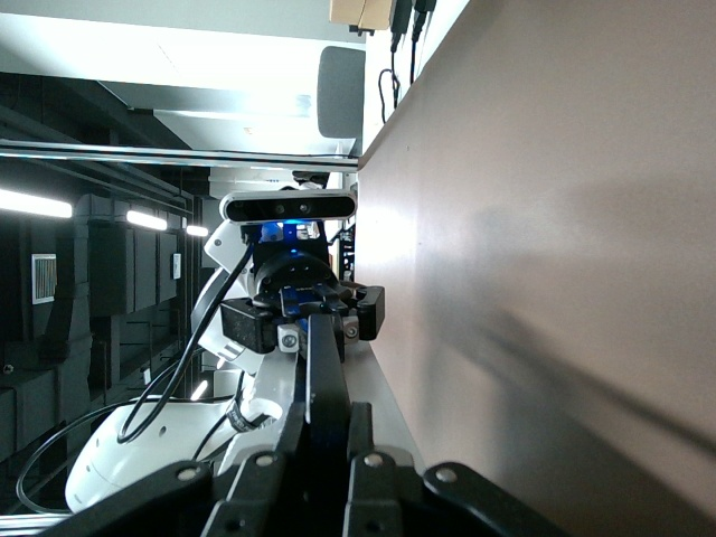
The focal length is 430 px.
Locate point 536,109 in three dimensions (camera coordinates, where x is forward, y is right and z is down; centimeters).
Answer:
(31.9, 13.0, -12.0)

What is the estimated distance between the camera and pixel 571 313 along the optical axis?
0.889 ft

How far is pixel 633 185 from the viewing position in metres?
0.221

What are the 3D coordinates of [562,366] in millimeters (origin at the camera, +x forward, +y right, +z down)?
(279, 131, 62)

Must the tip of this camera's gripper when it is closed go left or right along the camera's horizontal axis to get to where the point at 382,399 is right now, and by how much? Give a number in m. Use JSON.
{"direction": "right", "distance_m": 0.022}

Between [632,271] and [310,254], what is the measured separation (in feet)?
0.740

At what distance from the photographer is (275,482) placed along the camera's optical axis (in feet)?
0.354

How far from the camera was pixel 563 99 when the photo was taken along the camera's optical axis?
28.5cm

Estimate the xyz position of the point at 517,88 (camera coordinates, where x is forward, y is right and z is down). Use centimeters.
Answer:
(34.7, 12.6, -14.7)

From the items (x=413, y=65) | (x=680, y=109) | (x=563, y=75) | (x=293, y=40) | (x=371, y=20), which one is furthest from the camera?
(x=293, y=40)

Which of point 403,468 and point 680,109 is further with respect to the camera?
point 680,109

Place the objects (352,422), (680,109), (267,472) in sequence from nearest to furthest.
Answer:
1. (267,472)
2. (352,422)
3. (680,109)

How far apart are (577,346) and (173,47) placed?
321.8cm

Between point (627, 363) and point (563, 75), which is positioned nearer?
point (627, 363)

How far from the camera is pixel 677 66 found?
7.69 inches

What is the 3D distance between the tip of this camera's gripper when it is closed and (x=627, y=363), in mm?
160

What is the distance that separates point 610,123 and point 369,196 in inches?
36.77

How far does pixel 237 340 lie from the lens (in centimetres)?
34.2

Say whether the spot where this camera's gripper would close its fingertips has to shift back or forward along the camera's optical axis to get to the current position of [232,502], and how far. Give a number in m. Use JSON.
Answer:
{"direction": "back", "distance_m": 0.069}

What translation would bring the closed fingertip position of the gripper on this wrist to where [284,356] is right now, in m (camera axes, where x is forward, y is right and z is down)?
(0.137, -0.042, 0.000)

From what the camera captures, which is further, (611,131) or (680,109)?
(611,131)

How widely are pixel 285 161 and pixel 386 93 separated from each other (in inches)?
19.70

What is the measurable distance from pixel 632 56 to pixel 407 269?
508mm

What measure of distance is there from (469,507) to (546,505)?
24.3 cm

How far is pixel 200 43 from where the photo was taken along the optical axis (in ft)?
8.837

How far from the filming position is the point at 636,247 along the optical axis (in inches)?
8.57

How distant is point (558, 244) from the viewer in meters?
0.287
